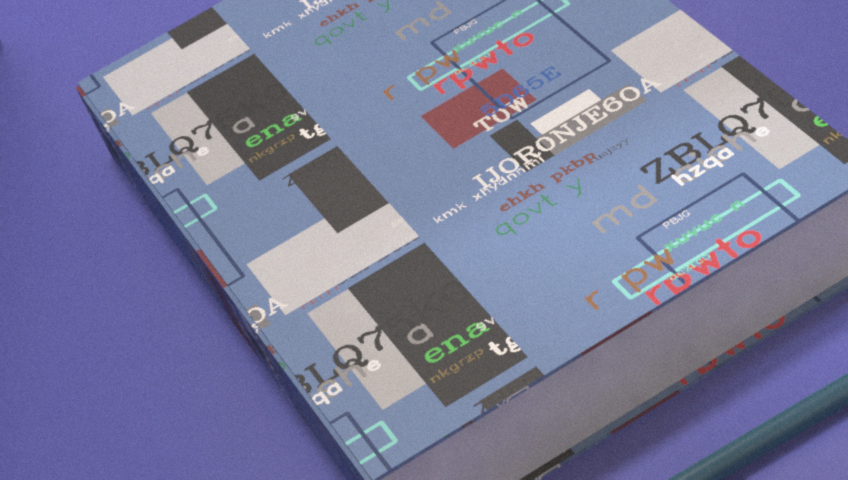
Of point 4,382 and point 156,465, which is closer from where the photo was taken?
point 156,465

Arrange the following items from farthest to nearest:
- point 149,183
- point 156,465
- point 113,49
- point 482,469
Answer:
point 113,49
point 149,183
point 156,465
point 482,469

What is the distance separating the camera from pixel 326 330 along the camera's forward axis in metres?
0.451

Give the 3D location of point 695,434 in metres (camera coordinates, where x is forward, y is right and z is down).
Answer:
(0.432, 0.052, 0.038)

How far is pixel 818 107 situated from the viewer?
49.2cm

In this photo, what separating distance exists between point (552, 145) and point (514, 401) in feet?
0.228

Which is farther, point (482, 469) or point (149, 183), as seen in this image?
point (149, 183)

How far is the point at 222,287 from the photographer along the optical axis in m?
0.474

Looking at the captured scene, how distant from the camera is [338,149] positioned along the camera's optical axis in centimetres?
49.4

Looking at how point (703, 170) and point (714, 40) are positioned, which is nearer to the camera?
point (703, 170)

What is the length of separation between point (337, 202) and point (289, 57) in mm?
59

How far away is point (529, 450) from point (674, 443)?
28 mm

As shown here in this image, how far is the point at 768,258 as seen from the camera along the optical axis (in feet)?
1.434

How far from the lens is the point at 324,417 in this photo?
43.4cm

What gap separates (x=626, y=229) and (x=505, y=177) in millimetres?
35

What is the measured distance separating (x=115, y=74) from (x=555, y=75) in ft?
0.384

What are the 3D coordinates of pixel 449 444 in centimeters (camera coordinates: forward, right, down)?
(42.4, 0.5, 3.9)

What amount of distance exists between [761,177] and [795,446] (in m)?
0.056

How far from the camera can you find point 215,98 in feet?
1.717

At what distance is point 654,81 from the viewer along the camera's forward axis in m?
0.478

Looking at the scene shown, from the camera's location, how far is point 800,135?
45.0cm

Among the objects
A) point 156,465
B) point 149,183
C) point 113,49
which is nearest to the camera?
point 156,465

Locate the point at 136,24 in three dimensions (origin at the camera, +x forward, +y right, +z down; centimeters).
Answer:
(60.3, -7.7, -5.8)
